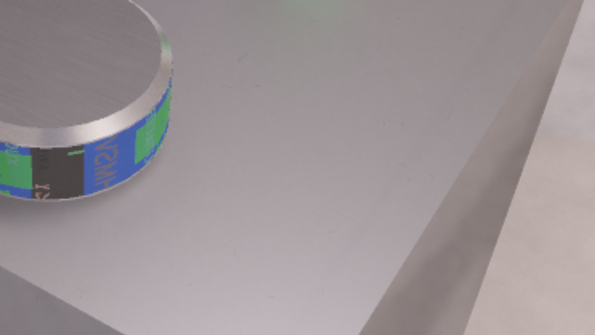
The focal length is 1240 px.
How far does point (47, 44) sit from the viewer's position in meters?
0.422

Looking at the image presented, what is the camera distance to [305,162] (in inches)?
17.58

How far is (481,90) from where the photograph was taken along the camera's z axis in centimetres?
48.3

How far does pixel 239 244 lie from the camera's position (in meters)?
0.417

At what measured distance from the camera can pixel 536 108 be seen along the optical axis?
59.8 centimetres

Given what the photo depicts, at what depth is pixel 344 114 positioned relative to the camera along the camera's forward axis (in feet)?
1.528

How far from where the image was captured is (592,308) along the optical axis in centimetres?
112.1

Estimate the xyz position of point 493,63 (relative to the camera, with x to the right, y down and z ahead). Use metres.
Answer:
(0.076, -0.041, 0.495)

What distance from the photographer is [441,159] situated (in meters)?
0.455

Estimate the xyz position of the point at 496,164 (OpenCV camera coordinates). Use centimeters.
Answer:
(8.5, -0.2, 54.5)
